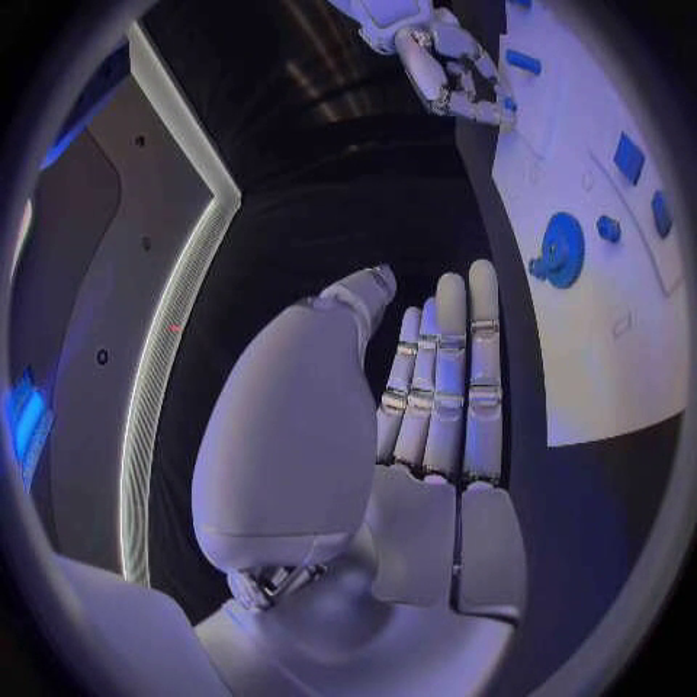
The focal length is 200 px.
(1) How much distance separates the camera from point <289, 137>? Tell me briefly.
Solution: The camera is 37.0 inches from point <289, 137>.
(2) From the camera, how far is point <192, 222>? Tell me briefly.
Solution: It's about 45.2 inches away.
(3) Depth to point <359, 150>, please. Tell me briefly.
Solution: It's roughly 36.9 inches from the lens.
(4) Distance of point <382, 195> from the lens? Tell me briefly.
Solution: 33.1 inches or so.
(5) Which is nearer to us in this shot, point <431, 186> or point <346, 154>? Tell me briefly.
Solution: point <431, 186>
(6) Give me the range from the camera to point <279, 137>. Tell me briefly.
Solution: It's roughly 37.1 inches from the lens.
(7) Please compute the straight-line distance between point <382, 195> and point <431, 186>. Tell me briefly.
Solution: The distance is about 9.5 inches.
